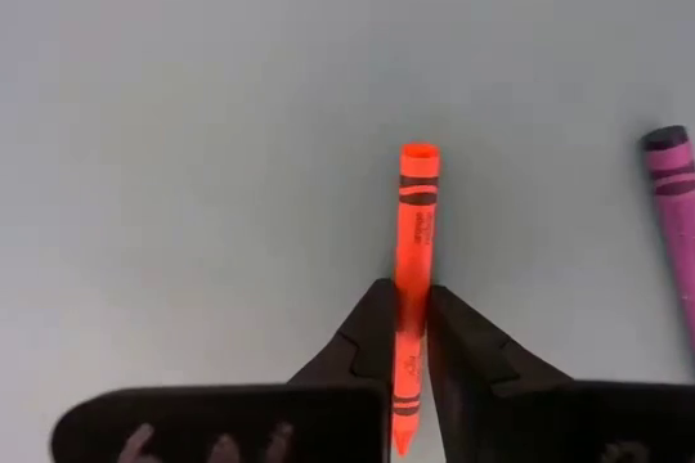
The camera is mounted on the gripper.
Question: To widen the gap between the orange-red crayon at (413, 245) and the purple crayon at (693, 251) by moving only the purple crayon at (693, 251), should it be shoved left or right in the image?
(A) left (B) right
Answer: B

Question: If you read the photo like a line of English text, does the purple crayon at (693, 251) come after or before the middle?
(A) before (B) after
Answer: B

